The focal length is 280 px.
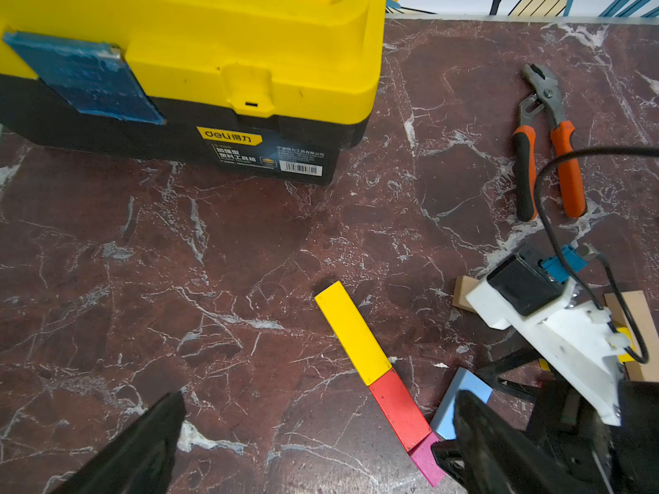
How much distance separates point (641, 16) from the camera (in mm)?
430

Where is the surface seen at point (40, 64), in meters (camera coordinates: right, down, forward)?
(-0.171, -0.101, 0.156)

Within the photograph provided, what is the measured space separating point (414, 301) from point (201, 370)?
22.1cm

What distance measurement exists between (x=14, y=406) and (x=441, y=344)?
404mm

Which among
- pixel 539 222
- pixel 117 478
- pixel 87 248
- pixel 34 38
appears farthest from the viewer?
pixel 539 222

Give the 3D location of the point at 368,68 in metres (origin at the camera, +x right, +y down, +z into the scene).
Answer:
(0.022, -0.095, 0.158)

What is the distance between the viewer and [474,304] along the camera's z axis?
193 mm

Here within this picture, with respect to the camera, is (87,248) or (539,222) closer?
(87,248)

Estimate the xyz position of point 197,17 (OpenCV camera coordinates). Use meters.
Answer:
(-0.067, -0.108, 0.136)

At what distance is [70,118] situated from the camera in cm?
22.3

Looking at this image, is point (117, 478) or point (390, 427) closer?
point (117, 478)

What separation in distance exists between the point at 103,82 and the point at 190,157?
121mm

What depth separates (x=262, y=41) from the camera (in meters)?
0.145

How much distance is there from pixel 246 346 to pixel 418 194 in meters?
0.239

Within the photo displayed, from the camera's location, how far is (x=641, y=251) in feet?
1.080

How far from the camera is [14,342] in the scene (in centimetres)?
24.8

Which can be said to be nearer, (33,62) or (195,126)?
(33,62)

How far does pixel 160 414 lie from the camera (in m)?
0.080

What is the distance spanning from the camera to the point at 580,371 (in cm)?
16.6

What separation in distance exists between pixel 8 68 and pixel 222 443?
0.302 metres

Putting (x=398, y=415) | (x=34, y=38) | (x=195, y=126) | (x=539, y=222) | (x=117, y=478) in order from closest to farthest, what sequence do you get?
(x=117, y=478)
(x=34, y=38)
(x=195, y=126)
(x=398, y=415)
(x=539, y=222)

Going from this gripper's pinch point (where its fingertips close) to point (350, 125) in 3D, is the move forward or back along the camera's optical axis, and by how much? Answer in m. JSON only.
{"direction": "forward", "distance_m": 0.085}

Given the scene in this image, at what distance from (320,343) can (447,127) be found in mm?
280

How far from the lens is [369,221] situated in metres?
0.307

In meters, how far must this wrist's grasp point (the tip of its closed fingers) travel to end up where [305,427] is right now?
0.194

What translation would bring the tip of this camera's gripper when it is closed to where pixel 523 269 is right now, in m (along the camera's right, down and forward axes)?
(0.121, -0.037, 0.078)

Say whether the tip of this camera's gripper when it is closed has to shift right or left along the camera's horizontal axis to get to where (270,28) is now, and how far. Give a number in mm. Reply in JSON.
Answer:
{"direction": "left", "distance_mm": 26}
